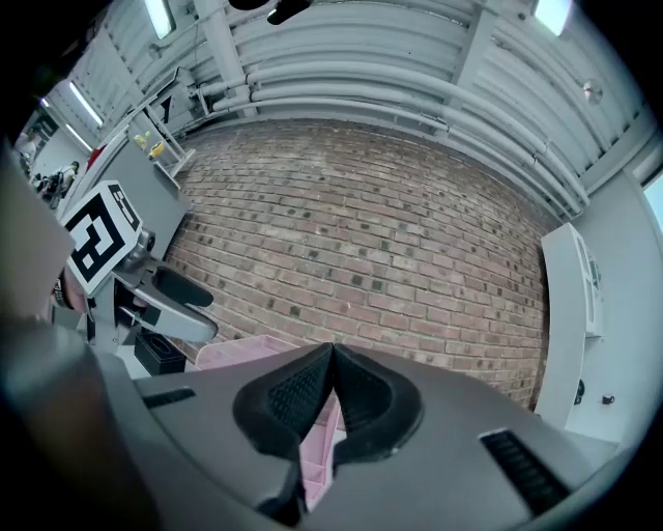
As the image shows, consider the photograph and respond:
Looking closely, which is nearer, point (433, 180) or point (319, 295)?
point (319, 295)

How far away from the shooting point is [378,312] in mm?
556

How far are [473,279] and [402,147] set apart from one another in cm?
91.6

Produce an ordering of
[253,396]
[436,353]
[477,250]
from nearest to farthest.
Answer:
[253,396] → [436,353] → [477,250]

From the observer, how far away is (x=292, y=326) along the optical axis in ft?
1.804

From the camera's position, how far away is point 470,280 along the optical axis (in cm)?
57.4

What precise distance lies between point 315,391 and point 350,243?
1.948 ft

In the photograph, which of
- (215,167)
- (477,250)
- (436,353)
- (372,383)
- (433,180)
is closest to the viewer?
(372,383)

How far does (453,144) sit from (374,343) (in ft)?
5.017

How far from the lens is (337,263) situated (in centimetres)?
61.6

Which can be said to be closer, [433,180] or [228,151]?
[433,180]

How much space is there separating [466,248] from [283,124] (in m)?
1.548

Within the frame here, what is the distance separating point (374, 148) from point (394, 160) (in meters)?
0.154

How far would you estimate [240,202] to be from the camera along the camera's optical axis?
0.737m

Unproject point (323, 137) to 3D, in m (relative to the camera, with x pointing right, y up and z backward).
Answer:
(-0.061, 0.878, -0.894)

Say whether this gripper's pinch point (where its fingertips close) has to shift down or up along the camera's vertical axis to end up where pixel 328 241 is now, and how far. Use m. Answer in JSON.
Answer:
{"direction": "up", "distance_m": 0.156}

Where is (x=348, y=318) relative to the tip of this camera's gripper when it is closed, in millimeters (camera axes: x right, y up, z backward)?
(66, -142, -447)

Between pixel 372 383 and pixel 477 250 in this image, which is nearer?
pixel 372 383

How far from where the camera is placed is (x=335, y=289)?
0.587 m

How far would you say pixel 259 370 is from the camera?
0.064 metres

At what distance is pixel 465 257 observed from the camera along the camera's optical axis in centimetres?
60.7

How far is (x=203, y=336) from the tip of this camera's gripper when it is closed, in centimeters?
13.0

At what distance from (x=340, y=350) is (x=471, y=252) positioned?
85.8 centimetres

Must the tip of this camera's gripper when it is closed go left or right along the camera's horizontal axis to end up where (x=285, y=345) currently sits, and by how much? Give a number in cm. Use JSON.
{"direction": "left", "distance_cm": 16.6}

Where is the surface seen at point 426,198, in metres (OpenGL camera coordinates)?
(0.490, 0.351, -0.710)

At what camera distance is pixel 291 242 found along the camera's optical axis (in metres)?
0.652

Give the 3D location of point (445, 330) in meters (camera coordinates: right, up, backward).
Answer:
(0.454, -0.259, -0.520)
